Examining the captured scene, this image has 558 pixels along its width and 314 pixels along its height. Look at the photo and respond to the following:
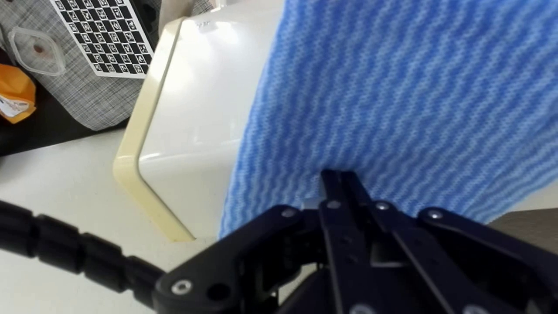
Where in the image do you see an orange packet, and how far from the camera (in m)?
(17, 93), 0.662 m

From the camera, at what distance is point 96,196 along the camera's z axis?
1.998ft

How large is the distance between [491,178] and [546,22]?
0.075 metres

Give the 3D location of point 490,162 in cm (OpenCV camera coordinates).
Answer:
(10.5, 0.2, 16.1)

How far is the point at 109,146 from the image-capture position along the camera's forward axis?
0.730 m

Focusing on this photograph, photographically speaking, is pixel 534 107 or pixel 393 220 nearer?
pixel 393 220

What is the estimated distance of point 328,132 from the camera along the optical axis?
159mm

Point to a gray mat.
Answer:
(93,104)

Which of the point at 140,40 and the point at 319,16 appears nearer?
the point at 319,16

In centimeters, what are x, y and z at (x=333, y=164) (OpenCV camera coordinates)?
(2.7, 0.3, 16.7)

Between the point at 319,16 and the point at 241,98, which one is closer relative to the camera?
the point at 319,16

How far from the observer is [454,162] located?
0.163 metres

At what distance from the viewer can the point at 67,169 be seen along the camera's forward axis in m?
0.718

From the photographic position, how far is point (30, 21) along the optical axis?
2.003 feet

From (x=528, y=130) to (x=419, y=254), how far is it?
10.5 cm

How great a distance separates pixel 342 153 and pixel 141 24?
0.490 meters

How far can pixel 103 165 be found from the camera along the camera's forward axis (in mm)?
683

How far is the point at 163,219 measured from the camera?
21.7 cm

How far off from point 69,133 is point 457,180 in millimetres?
889
